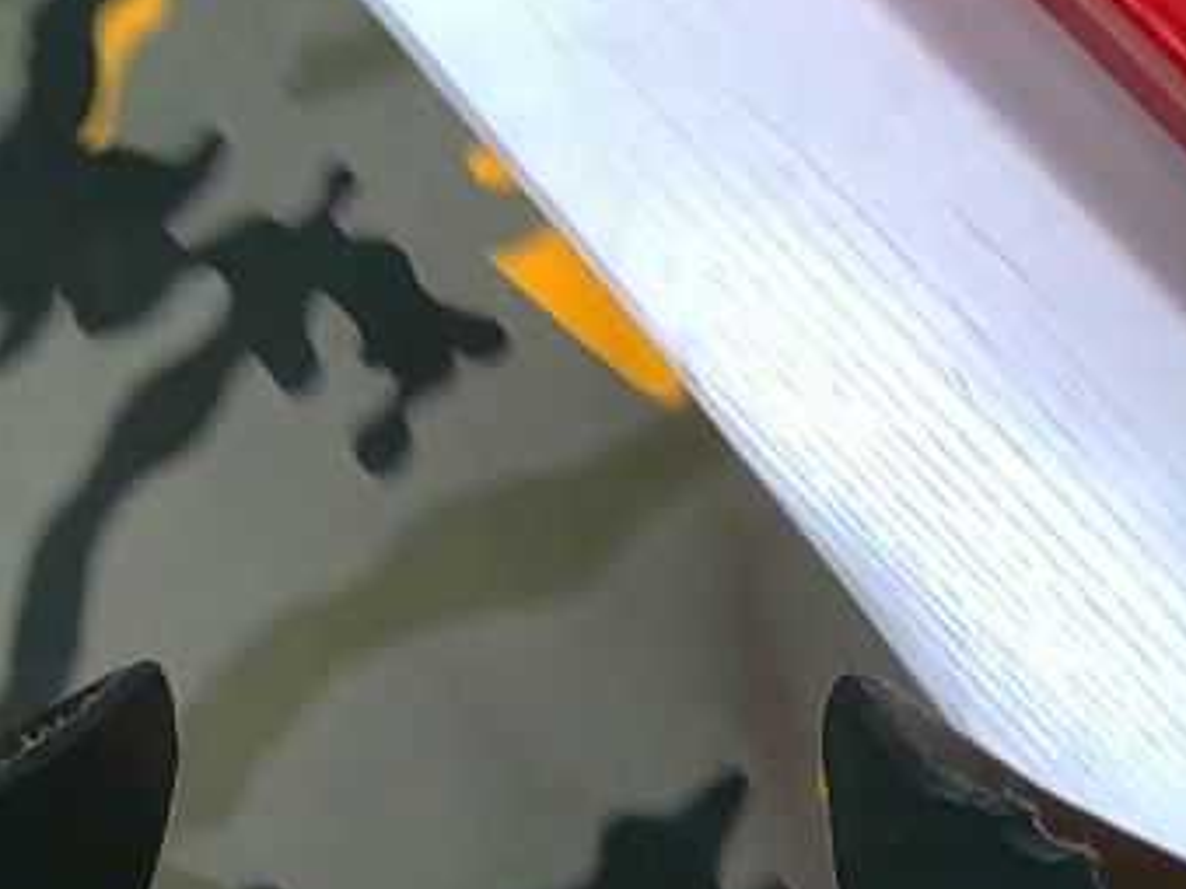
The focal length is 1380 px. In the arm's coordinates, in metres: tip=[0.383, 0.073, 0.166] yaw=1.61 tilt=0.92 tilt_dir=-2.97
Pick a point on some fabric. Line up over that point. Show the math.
Fabric: at (19, 306)
Going straight down, the gripper lands at: (641, 651)
Gap right in the picture ≈ -0.147 m
Gap up in the picture ≈ 0.079 m
Picture right, in the arm's axes = (cos(yaw), sin(yaw)) = (cos(1.61), sin(1.61)) = (-0.039, 0.999)
Picture up, in the arm's axes = (-sin(yaw), cos(yaw)) = (-0.999, -0.039)
Move = gap right * picture right + gap up * picture up = -0.147 * (-0.039, 0.999) + 0.079 * (-0.999, -0.039) = (-0.073, -0.150) m
New position = tip + move = (0.383, 0.073) + (-0.073, -0.150) = (0.310, -0.077) m
Distance to move = sqrt((-0.073)^2 + (-0.150)^2) = 0.167 m
Lined up to begin with (within 0.02 m)? 0.167 >= 0.02, so no
